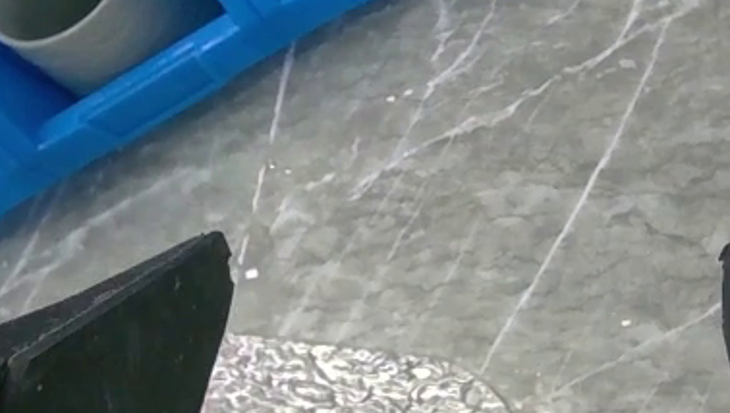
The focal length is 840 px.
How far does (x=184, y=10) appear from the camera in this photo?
485 mm

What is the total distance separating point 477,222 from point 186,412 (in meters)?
0.304

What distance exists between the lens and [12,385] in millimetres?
94

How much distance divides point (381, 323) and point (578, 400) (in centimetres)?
10.7

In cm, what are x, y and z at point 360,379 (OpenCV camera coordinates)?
(-0.1, 8.6, 43.1)

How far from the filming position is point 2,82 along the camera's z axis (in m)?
0.480

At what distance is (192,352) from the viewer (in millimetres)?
142

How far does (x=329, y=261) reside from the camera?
457 mm

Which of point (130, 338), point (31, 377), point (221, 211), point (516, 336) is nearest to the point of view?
point (31, 377)

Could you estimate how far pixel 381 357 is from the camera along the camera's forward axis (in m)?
0.430

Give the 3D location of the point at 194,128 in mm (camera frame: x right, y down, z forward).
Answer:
(-99, -47, 518)

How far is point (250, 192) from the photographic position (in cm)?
48.9

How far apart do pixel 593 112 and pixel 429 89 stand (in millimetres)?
94

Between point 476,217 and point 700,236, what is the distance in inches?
4.46

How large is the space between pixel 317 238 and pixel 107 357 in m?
0.351

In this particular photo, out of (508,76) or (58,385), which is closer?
(58,385)

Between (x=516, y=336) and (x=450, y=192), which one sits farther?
(x=450, y=192)

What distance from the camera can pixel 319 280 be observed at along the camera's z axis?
0.456m

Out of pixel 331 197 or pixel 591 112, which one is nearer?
pixel 591 112

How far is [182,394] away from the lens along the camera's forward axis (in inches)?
5.47

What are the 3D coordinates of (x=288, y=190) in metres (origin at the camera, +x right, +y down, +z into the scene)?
(-0.040, -0.010, 0.480)

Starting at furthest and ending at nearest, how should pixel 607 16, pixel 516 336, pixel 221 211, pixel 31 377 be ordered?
pixel 221 211 > pixel 607 16 > pixel 516 336 > pixel 31 377

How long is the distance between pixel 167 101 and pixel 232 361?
0.484ft
